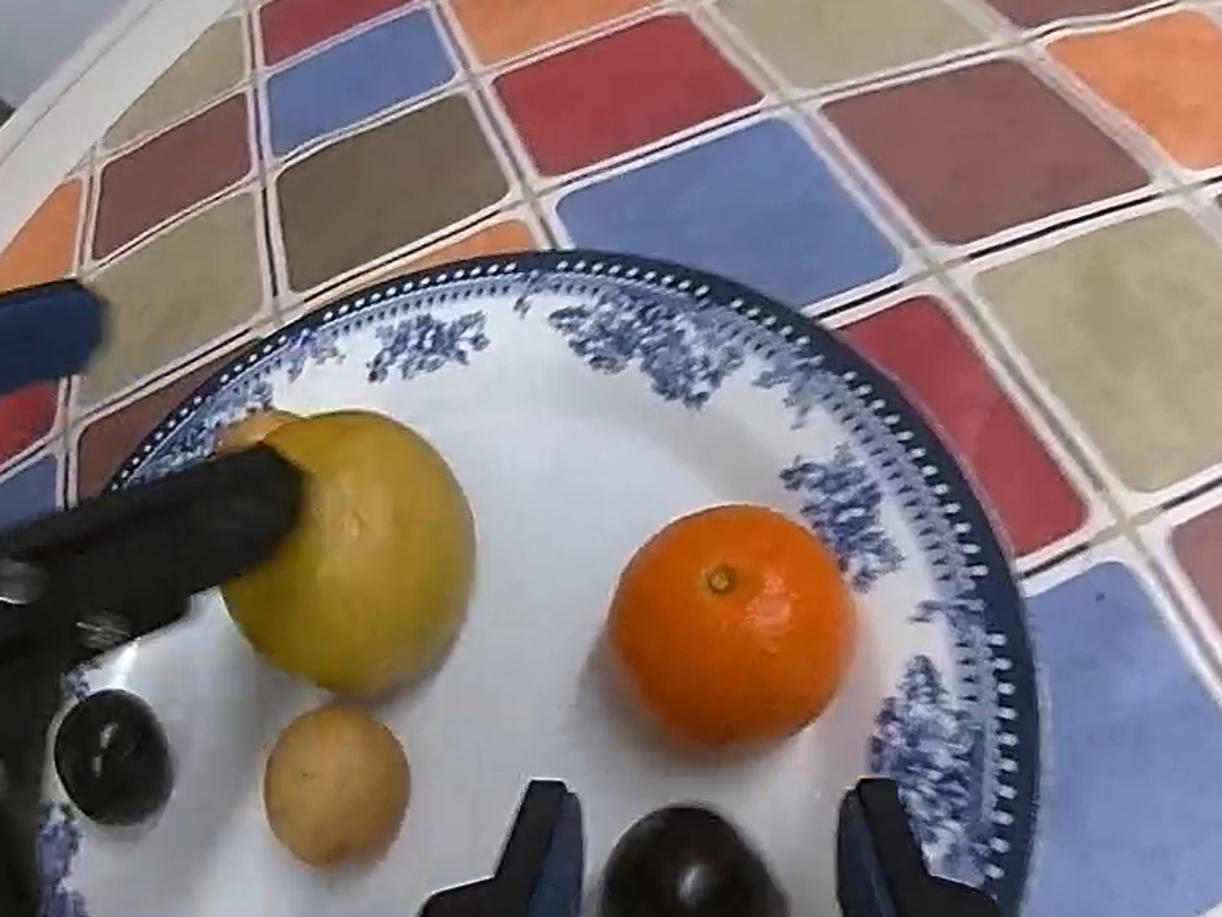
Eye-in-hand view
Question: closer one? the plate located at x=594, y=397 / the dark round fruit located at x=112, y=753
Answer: dark round fruit

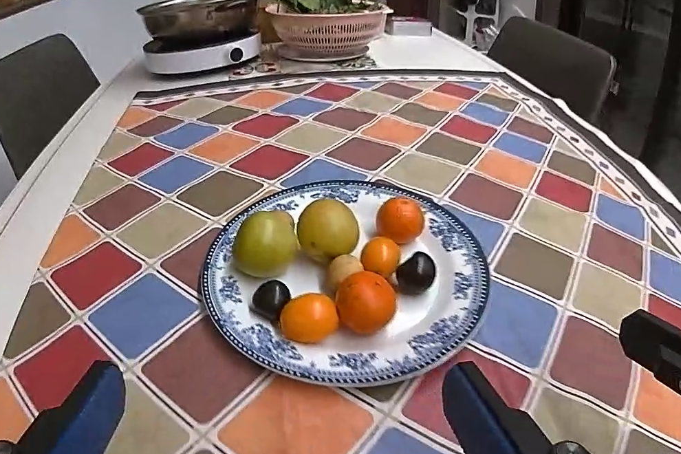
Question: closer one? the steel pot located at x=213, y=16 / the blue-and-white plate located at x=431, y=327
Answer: blue-and-white plate

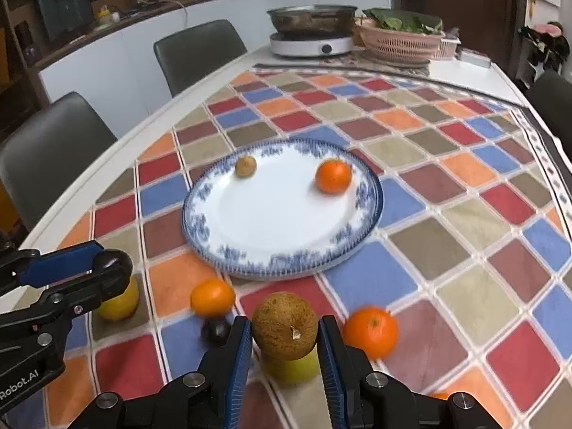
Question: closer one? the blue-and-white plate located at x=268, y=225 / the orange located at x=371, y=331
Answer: orange

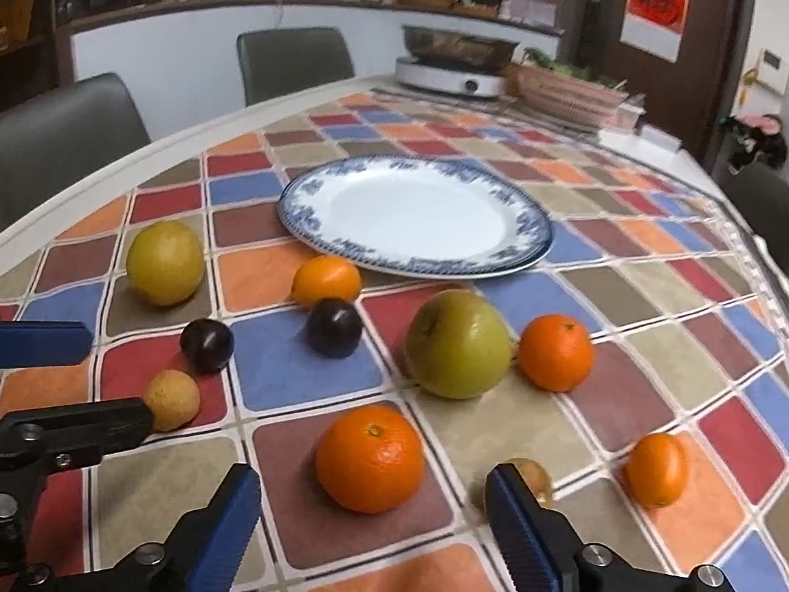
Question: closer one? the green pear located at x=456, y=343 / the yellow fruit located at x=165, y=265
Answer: green pear

